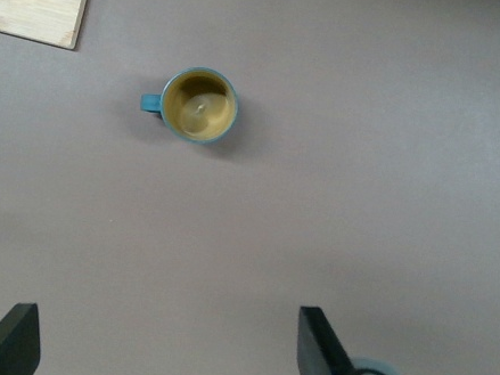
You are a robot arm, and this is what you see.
the cup @ (195, 105) offset from fingertips (mm; count left and up and forward as positive): -6, 77, 416
